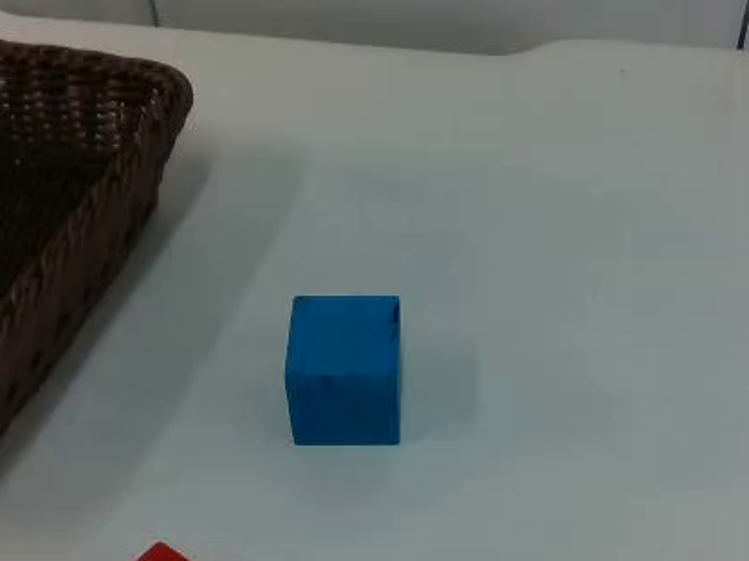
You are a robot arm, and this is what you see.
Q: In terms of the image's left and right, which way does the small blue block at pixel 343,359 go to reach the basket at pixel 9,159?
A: left
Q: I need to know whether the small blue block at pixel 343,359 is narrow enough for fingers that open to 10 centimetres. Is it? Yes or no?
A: Yes
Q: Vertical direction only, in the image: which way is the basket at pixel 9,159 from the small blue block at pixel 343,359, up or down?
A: up
